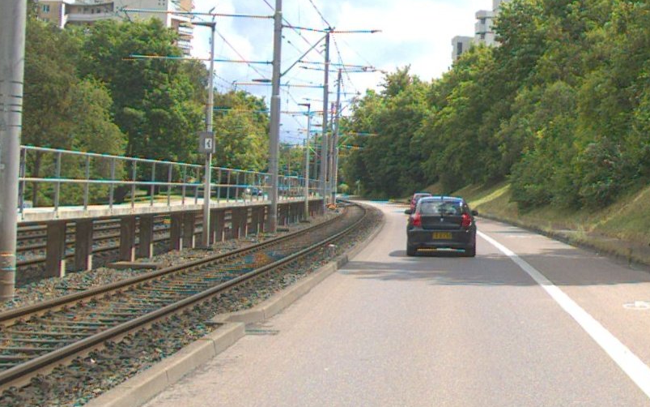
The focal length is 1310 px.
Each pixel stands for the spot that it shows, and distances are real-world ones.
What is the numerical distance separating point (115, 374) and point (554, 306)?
8556 millimetres

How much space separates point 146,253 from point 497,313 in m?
13.3

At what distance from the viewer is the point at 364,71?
48.1 m

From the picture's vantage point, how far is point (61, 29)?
61.7 meters

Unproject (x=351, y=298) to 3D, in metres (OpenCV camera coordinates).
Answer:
(0.40, 1.33, 19.20)

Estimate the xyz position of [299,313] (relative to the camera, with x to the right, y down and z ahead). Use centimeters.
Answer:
(-31, 133, 1695)

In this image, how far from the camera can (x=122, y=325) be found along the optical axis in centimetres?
1562

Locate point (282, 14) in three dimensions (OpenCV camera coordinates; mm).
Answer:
(-1487, -6528, 48242)

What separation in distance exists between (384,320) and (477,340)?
2.39 meters

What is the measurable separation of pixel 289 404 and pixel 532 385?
217 centimetres

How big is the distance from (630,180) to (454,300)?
33.6m

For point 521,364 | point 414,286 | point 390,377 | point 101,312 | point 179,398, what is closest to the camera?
point 179,398

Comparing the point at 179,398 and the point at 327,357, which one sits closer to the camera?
the point at 179,398

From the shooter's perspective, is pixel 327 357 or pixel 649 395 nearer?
pixel 649 395

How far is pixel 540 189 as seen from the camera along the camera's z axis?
224 feet

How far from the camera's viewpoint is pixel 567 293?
20.2m

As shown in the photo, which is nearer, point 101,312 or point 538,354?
point 538,354

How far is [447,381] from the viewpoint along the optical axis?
10.8 m

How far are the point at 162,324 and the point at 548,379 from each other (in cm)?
562

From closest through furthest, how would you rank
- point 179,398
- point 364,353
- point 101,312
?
point 179,398, point 364,353, point 101,312

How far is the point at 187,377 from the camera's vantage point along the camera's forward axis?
10955mm

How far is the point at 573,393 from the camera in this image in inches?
399

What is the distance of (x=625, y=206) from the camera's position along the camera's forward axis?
160 feet
